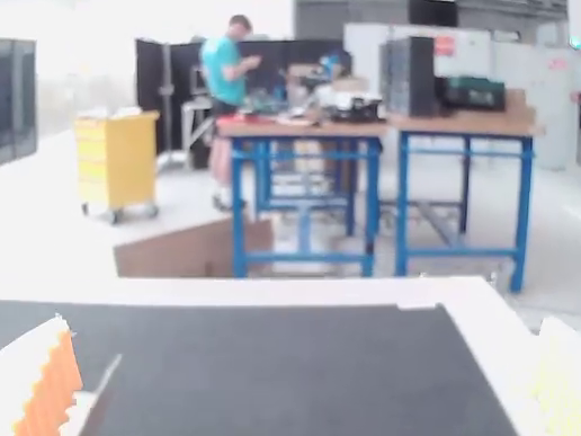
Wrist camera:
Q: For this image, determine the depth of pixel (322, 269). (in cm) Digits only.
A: 358.9
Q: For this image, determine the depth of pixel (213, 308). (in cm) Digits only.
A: 101.4
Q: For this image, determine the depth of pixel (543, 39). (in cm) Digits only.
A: 774.3
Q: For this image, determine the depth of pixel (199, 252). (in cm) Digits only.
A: 324.2
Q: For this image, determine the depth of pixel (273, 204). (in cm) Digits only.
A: 433.4
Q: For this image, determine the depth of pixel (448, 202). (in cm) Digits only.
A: 462.9
